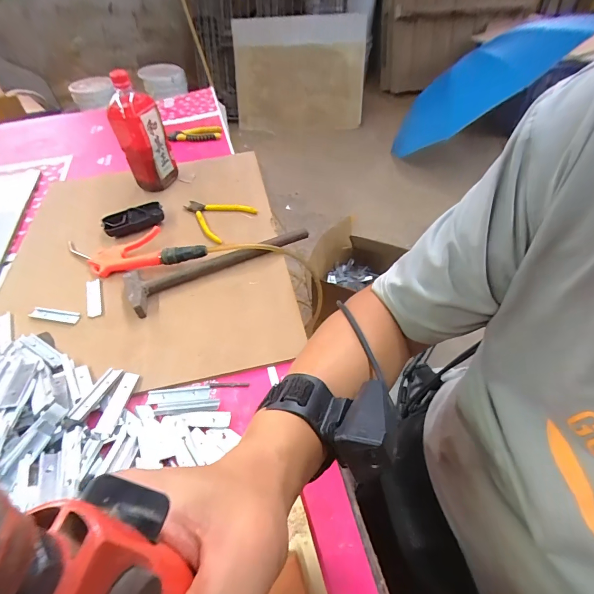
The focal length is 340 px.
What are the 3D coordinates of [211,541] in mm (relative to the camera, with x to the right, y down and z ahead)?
(-33, 95, 131)

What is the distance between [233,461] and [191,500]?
0.044 meters

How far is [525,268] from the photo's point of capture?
9.54 inches

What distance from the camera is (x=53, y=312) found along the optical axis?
0.512 metres

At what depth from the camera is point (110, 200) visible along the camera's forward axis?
2.269 feet

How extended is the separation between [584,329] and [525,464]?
0.432 feet

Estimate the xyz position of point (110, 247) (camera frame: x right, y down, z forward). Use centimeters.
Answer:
(-32.2, -8.6, 58.6)

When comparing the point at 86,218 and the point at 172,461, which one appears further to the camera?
the point at 86,218

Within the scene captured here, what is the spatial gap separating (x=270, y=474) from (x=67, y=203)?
742 mm

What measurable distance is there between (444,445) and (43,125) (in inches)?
47.21

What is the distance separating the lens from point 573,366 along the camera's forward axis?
0.233 metres

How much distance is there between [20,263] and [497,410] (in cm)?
75.1

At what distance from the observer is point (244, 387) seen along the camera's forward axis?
1.447 ft

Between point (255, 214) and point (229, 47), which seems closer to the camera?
point (255, 214)

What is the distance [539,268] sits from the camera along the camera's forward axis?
238mm

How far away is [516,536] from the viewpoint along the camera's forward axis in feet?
0.910

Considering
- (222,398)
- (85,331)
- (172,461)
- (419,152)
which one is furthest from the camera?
(419,152)

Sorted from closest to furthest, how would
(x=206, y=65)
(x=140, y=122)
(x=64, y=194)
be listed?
(x=140, y=122)
(x=64, y=194)
(x=206, y=65)

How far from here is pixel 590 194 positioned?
0.200m

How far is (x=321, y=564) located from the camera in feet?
1.040

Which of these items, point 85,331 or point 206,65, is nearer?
point 85,331

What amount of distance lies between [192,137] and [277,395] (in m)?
0.809

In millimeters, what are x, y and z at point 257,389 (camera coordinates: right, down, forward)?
(-51, 120, 439)
